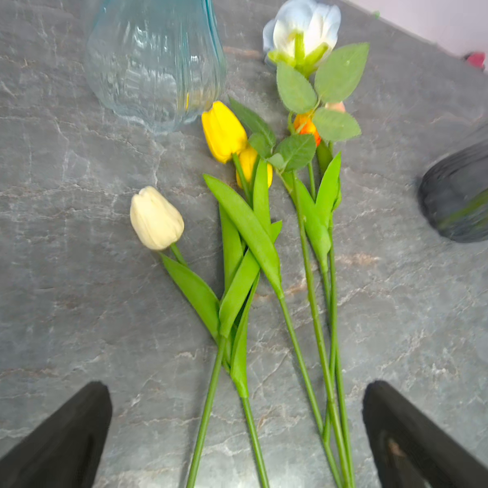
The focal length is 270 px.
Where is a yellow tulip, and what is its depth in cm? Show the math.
Pixel: (225, 133)
Opposite edges: (207, 142), (238, 119)
Size in the image = sqrt((238 - 207)**2 + (142 - 119)**2) = 39 px
True size ~ 3.2 cm
Depth = focal length * true size / size in the image = 270 * 3.2 / 39 = 22.2 cm
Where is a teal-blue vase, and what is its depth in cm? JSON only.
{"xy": [127, 33], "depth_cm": 17.9}
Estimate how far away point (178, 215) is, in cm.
21.1
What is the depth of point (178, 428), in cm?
19.3
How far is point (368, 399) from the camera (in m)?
0.090
